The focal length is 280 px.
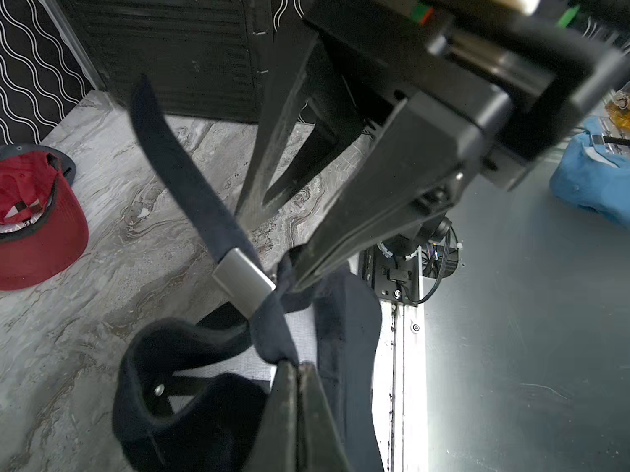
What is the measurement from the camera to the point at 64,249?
1.432ft

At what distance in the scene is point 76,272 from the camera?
17.40 inches

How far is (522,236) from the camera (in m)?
0.527

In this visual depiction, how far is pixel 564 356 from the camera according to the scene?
1.427 ft

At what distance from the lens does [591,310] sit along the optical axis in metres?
0.470

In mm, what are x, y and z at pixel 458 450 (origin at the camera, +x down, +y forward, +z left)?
(247, 372, -175)

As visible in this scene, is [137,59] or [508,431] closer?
[508,431]

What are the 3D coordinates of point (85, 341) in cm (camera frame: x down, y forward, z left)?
(14.2, 39.5, 33.1)

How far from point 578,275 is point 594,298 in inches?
1.42

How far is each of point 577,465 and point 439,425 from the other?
16.2 centimetres

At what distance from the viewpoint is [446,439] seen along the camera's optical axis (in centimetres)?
37.7

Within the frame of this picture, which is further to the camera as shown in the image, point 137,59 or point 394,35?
point 137,59

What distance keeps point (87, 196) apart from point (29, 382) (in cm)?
29.9

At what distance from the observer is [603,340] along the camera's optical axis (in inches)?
17.69

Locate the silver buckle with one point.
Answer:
(242,282)

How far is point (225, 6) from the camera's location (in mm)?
425

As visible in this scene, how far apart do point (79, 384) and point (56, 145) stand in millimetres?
482

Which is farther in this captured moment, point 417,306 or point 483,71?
point 417,306
